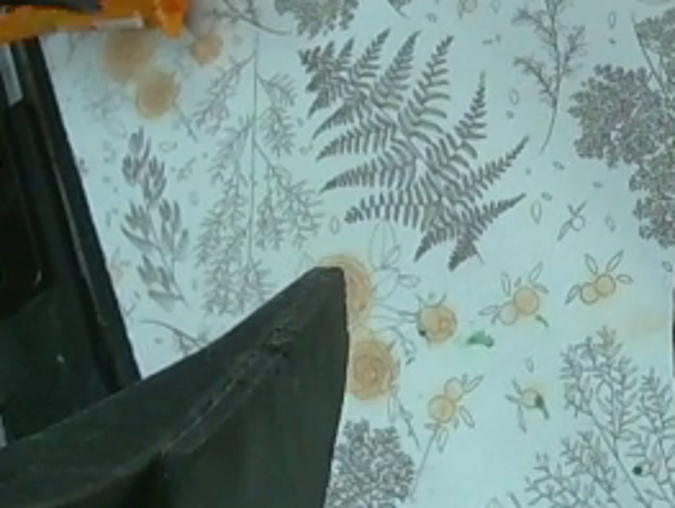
Point [275, 450] — depth?
approx. 4.3 in
I want to know how far point [24, 304] is from point [373, 34].
approx. 9.7 in
What distance is point [180, 32] from the camera at?
approx. 23.3 in
Point [373, 34] vs point [650, 286]: is the first one nearer the camera?
no
